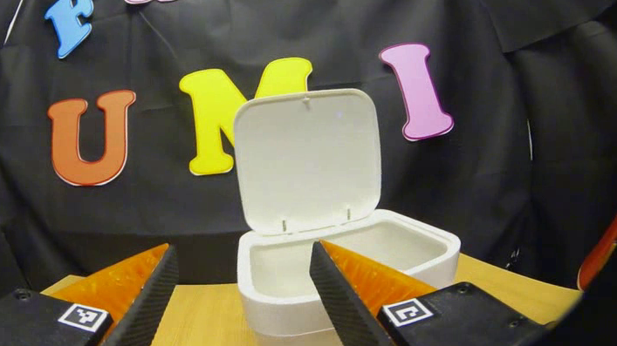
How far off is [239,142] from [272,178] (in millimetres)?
63

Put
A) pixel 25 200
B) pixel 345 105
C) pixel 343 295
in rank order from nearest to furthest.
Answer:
pixel 343 295, pixel 345 105, pixel 25 200

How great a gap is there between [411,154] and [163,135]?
0.664m

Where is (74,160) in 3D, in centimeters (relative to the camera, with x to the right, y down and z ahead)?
(-59.8, -1.1, 53.8)

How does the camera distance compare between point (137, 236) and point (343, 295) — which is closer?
point (343, 295)

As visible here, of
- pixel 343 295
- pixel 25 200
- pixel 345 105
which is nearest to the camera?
pixel 343 295

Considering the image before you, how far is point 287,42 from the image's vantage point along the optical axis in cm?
67.3

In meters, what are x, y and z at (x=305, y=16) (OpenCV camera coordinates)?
(0.015, -0.501, 0.682)

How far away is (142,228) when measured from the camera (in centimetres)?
58.5

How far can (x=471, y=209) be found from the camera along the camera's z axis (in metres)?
0.732

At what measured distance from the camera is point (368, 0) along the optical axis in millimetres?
701

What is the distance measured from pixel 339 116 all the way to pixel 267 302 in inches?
9.97

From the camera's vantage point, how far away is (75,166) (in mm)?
539

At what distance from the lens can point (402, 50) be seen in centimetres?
71.0

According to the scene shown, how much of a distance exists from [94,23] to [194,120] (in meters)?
0.504

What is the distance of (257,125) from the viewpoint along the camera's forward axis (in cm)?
31.4

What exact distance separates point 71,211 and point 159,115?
393 mm

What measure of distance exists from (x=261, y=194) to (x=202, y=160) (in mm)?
357

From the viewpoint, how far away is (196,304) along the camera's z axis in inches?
20.17

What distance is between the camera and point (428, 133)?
2.405ft

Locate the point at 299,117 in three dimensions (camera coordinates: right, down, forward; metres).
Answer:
(-0.009, -0.075, 0.324)

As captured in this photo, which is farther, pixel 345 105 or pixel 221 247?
pixel 221 247

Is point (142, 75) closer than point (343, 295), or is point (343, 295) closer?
point (343, 295)
